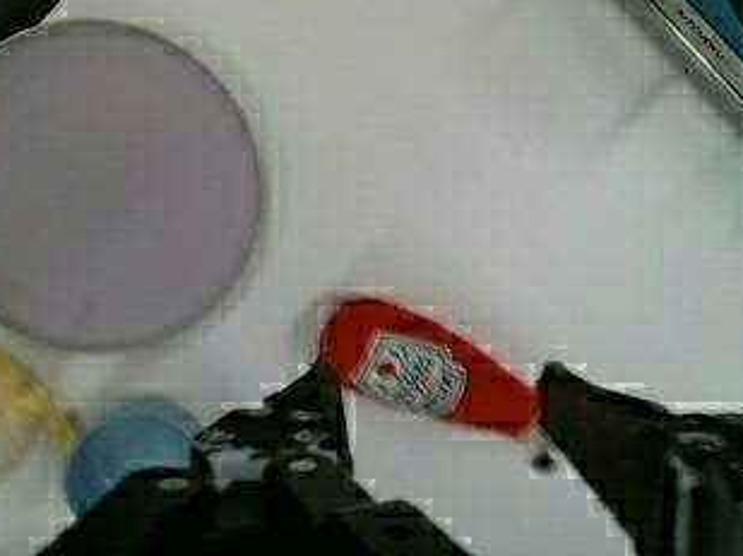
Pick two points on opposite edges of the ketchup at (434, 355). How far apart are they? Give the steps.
True size: about 6.9 cm
Opposite edges: (416, 412), (445, 325)
Size in the image = sqrt((445 - 416)^2 + (412 - 325)^2) = 92 px
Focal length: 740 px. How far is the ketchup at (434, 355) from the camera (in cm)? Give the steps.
Depth = focal length * true size / size in the image = 740 * 6.9 / 92 = 55.5 cm
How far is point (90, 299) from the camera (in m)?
0.555
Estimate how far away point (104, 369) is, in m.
0.565
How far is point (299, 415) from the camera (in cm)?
13.4
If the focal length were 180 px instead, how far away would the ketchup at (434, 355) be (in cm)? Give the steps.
Depth = focal length * true size / size in the image = 180 * 6.9 / 92 = 13.5 cm
